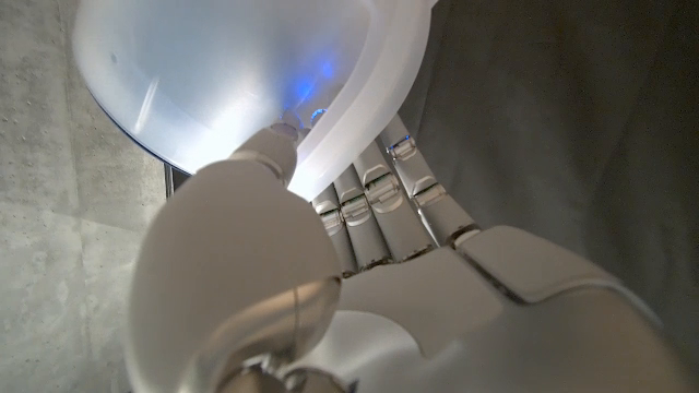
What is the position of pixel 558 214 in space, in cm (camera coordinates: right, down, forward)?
(34.8, 1.7, 39.5)

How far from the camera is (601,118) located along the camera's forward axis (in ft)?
1.170

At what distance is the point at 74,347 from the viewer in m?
0.853

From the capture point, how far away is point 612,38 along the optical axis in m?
0.342

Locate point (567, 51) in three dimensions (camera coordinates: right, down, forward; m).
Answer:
(0.332, -0.207, 0.362)

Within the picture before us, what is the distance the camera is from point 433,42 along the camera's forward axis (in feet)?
1.439

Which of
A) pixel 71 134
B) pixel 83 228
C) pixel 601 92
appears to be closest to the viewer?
pixel 601 92

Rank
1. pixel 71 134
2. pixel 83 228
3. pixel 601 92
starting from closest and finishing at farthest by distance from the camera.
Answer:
1. pixel 601 92
2. pixel 71 134
3. pixel 83 228

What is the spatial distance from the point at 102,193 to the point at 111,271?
0.279 metres

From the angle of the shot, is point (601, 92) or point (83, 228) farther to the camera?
point (83, 228)

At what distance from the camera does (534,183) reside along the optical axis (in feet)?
1.325

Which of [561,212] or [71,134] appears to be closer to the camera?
[561,212]

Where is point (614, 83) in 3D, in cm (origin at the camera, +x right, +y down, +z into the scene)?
(38.5, -15.7, 34.7)

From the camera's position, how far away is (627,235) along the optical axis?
362mm

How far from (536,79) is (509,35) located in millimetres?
78

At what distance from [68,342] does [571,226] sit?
1440mm

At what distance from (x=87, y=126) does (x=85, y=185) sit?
0.559 feet

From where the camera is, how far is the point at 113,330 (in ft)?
3.124

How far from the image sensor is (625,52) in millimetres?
339

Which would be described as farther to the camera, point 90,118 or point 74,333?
point 74,333

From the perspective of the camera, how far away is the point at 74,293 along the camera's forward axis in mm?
815

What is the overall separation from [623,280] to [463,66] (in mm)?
396

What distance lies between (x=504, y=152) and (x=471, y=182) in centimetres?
6.8
